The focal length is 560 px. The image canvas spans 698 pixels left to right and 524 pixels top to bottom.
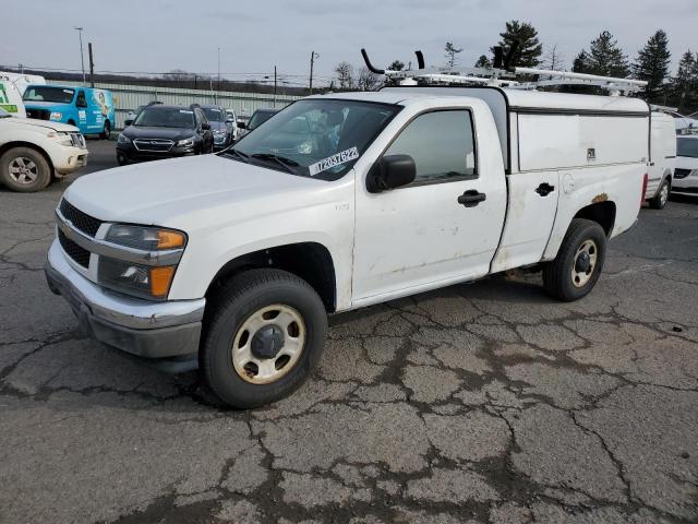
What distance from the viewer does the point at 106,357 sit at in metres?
3.80

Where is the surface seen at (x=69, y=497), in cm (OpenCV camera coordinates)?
(-126, 106, 252)

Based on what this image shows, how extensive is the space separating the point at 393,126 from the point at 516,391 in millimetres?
1914

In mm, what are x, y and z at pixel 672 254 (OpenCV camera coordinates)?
(4488, -98, 7754)

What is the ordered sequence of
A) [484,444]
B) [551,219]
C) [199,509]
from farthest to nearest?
[551,219]
[484,444]
[199,509]

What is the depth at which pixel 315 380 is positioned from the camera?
12.1ft

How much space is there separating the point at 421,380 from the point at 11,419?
2.44m

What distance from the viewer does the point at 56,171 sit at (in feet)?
32.5

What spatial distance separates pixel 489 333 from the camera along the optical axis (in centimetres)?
459

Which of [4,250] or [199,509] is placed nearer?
[199,509]

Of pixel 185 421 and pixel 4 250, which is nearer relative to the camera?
pixel 185 421

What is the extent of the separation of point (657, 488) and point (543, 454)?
54cm

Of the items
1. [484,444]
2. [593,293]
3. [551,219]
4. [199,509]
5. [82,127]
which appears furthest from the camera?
[82,127]

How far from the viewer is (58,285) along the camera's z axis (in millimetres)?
3387

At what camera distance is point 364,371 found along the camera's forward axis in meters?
3.85

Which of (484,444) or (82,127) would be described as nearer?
(484,444)

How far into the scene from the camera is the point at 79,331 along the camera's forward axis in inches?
164

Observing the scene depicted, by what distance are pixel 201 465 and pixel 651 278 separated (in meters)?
5.68

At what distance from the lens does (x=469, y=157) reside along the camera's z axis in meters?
4.03

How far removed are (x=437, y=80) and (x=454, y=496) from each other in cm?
459

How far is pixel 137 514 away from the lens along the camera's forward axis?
2441 millimetres

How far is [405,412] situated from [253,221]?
145 centimetres

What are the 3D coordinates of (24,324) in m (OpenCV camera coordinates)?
(-2.46, 0.48, 4.24)
